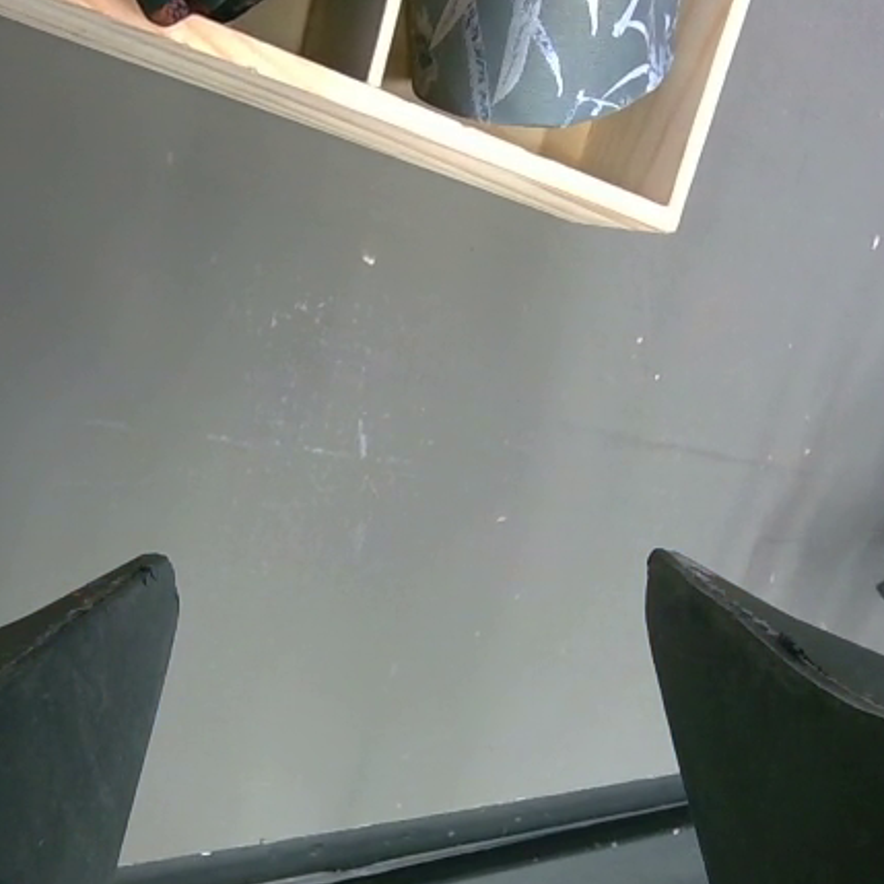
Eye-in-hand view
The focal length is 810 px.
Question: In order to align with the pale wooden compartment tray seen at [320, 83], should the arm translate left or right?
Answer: left

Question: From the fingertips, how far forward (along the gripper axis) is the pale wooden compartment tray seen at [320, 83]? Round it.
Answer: 10 centimeters.

